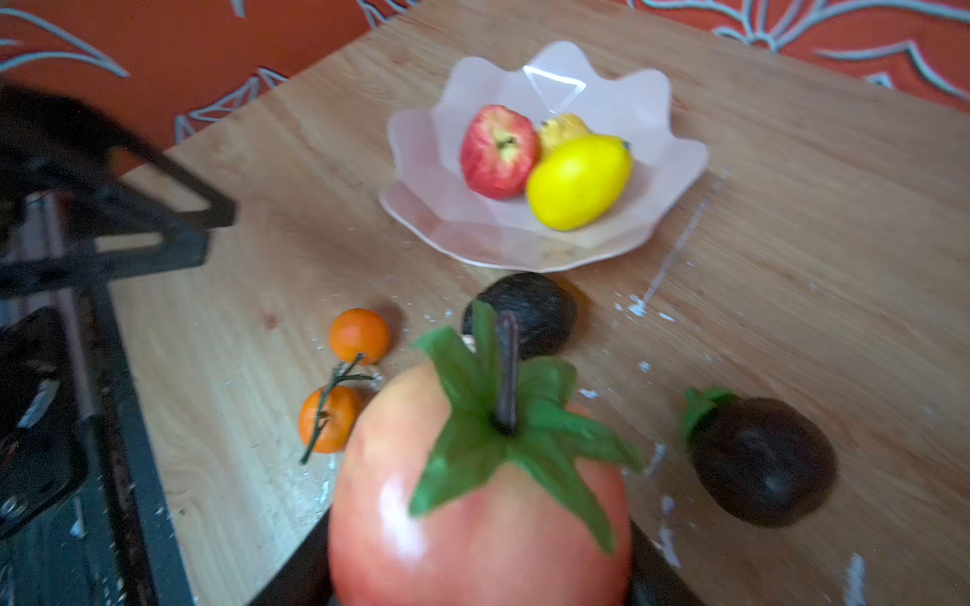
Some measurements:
so where's the red apple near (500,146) relative to the camera? x, y, z please, in inches, axes x right, y up, z forward. -> (0.8, 4.5, 11.0)
Using a camera-centered coordinate system with x right, y up, z forward, where is the yellow lemon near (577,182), in inches? -> (3.0, 3.1, 9.9)
